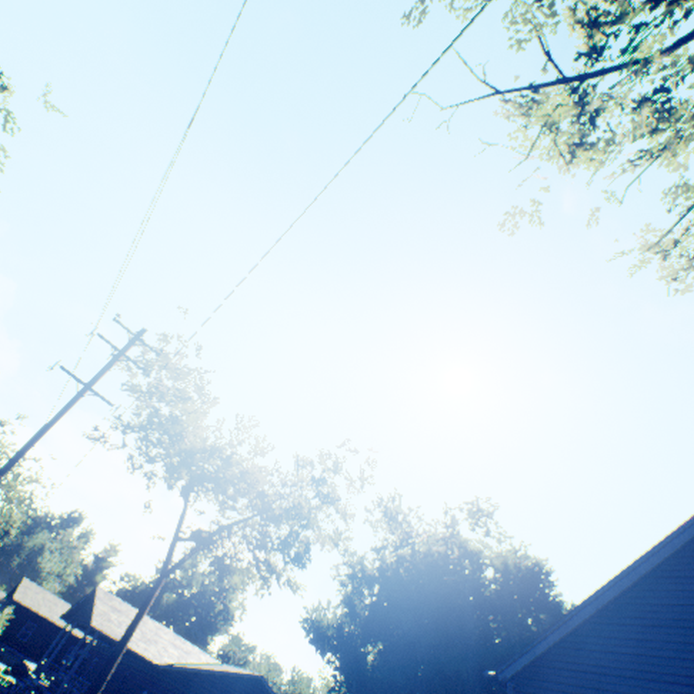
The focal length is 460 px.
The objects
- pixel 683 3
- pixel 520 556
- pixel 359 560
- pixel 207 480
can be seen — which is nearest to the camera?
pixel 683 3

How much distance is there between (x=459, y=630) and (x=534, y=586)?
759cm

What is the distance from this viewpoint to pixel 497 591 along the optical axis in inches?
1611

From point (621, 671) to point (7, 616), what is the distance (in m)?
38.5

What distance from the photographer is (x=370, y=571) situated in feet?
129

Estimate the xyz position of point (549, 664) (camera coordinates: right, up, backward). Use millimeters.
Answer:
(4902, -7853, -11096)

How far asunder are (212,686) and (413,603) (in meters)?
19.6

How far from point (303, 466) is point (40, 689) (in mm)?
18809

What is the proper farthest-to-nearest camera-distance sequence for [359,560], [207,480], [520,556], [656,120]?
[520,556]
[359,560]
[207,480]
[656,120]

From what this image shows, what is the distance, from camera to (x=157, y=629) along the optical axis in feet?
92.1

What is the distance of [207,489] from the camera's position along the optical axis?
89.4 feet

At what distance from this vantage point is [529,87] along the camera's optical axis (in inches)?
434

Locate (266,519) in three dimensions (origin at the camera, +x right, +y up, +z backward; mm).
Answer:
(-4339, -9154, -23207)

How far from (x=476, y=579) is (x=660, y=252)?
35888 millimetres

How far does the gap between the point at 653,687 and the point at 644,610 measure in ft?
5.20

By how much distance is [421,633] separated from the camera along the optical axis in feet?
129

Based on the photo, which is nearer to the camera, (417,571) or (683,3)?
(683,3)

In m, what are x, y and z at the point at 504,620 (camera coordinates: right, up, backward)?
(13.26, -23.50, -38.52)

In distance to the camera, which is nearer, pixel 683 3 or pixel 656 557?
pixel 683 3

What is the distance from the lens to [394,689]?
117ft

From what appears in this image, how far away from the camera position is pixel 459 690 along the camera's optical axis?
3725 centimetres

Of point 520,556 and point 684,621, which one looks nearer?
point 684,621

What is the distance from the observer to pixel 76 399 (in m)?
13.8
